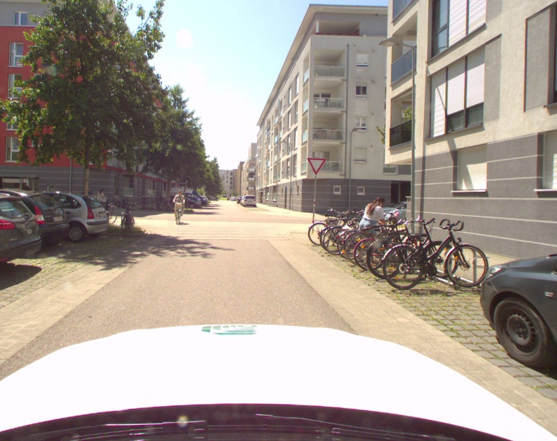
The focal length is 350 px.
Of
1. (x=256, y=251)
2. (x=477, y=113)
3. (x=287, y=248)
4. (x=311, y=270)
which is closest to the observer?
(x=311, y=270)

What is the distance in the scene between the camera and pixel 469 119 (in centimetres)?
1161

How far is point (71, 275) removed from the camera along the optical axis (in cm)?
612

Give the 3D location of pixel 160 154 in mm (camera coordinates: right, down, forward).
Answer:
(-11263, -6096, 30849)

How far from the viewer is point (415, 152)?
46.3 ft

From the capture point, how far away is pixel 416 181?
46.2ft

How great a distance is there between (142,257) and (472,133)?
10.1m

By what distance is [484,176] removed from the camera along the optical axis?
10.9 m

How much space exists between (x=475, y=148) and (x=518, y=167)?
6.09 feet

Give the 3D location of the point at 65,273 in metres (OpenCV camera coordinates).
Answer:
(-4.08, 1.01, 6.11)

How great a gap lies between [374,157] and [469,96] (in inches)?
824

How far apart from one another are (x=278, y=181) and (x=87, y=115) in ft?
121

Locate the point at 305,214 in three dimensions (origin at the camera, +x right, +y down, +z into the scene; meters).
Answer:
(2.04, -0.55, 30.36)

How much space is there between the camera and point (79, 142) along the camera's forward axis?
11658mm

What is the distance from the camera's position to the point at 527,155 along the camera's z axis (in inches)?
368

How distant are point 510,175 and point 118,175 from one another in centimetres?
3210

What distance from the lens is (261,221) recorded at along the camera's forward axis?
21394mm

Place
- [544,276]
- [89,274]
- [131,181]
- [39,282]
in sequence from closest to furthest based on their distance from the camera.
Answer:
1. [544,276]
2. [39,282]
3. [89,274]
4. [131,181]

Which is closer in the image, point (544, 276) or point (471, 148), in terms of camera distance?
point (544, 276)

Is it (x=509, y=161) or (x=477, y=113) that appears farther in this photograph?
(x=477, y=113)

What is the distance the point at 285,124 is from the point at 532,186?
118ft

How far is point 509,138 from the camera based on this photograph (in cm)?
983

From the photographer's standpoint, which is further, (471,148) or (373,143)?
(373,143)
